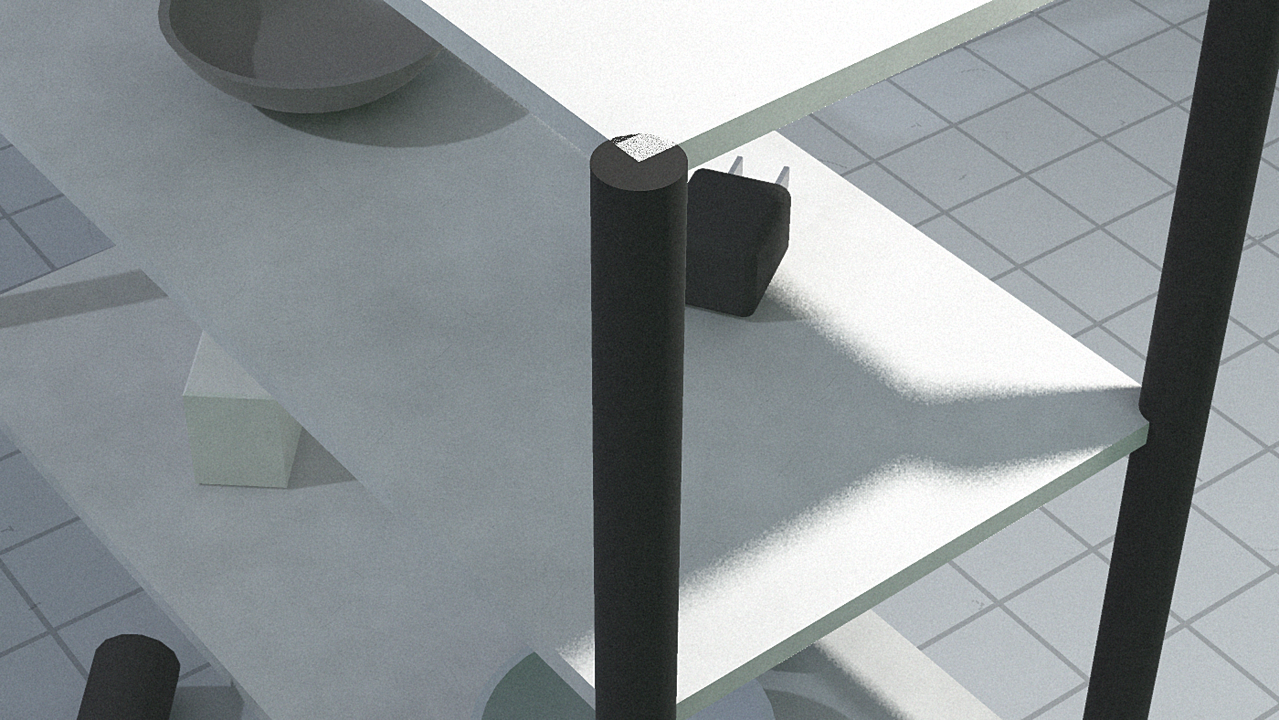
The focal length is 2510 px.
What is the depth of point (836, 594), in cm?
55.1
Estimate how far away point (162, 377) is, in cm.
82.7
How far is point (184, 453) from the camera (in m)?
0.799
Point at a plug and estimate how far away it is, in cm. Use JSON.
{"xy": [734, 238], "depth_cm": 61.2}
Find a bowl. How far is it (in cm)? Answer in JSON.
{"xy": [298, 49], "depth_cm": 70.8}
